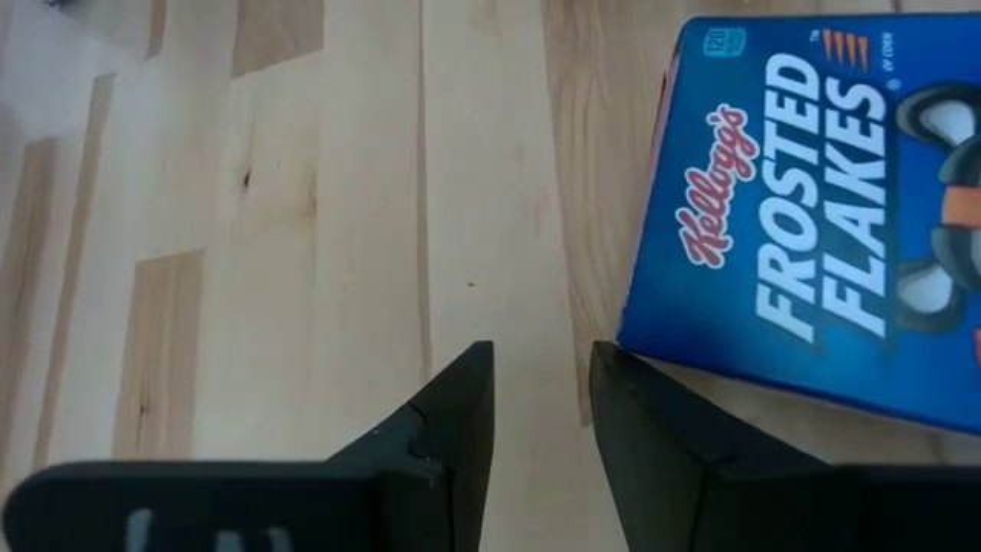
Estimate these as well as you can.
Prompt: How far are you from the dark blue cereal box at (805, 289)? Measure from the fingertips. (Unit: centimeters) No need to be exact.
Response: 5 centimeters

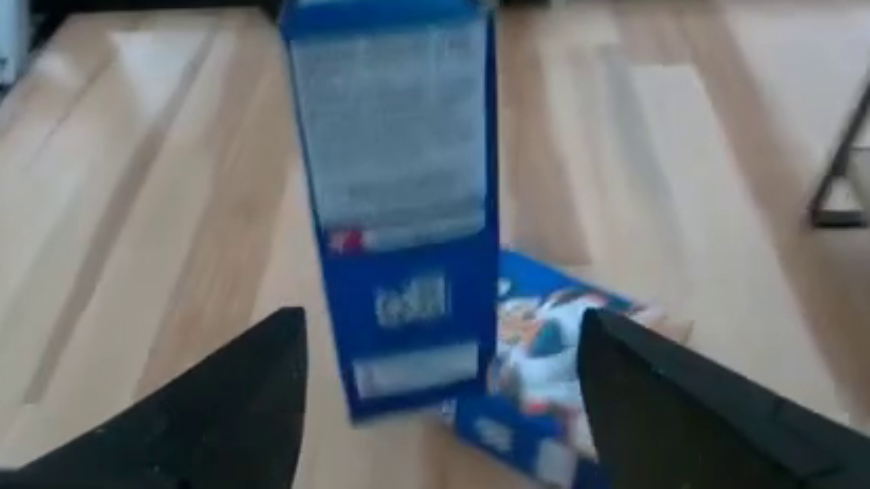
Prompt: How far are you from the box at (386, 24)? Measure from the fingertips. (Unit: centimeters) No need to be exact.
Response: 5 centimeters

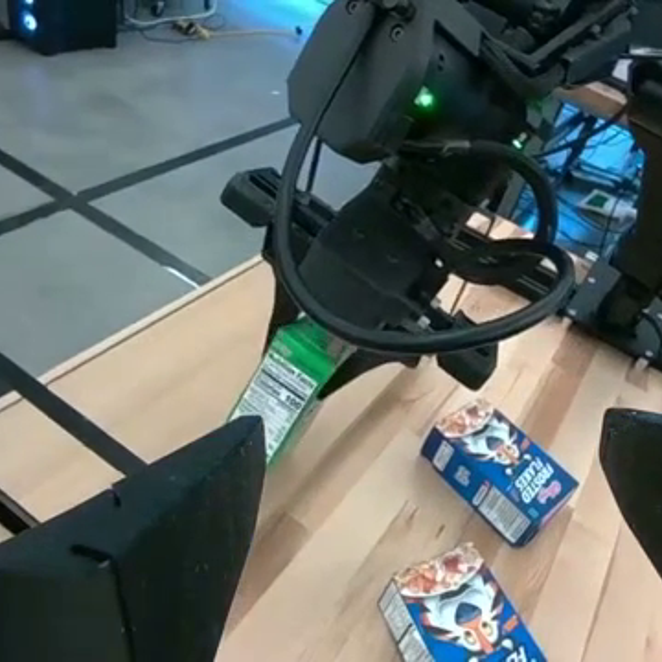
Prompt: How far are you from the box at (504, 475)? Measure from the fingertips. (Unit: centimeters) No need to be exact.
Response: 42 centimeters

